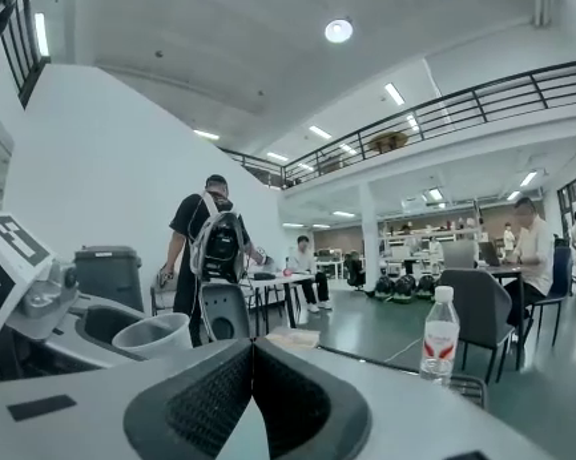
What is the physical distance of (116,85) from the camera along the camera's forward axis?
1746 mm

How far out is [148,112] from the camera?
2.085m

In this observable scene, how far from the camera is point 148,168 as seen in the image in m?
2.053

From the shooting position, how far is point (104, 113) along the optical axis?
5.389ft

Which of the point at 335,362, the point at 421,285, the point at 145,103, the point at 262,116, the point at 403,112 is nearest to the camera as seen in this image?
the point at 335,362

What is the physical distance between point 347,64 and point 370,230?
4013 millimetres

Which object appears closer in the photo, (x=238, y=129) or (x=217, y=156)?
(x=217, y=156)

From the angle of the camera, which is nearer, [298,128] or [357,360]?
[357,360]

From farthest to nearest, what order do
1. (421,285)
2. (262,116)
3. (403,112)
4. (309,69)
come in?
(262,116) → (309,69) → (403,112) → (421,285)

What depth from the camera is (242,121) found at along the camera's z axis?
610.5 centimetres

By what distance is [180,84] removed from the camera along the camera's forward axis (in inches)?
166.16

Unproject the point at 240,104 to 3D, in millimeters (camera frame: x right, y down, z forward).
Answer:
(-1333, -3841, 5456)

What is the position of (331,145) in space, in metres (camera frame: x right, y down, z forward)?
(1.181, -2.196, 5.116)

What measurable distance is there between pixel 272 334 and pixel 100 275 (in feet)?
4.831

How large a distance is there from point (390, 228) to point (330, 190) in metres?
1.634

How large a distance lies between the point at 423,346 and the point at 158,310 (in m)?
2.185

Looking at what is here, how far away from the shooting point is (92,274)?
3.537 feet

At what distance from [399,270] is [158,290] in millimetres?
4649

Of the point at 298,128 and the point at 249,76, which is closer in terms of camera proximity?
the point at 249,76

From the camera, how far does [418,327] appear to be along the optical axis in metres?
2.076

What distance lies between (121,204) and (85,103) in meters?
1.421

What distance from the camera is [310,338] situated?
0.584 meters

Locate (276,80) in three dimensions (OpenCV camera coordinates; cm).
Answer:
(-19.2, -402.9, 476.3)
